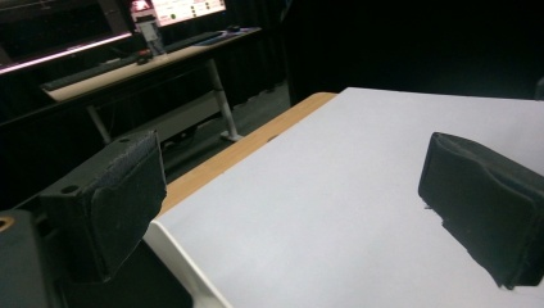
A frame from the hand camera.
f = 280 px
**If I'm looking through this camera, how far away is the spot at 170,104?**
1.95 meters.

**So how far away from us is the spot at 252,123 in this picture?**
2.17 meters.

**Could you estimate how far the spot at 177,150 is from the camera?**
2.08 meters.

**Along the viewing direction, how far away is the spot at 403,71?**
1.23 meters.

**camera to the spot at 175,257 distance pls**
0.25 meters.

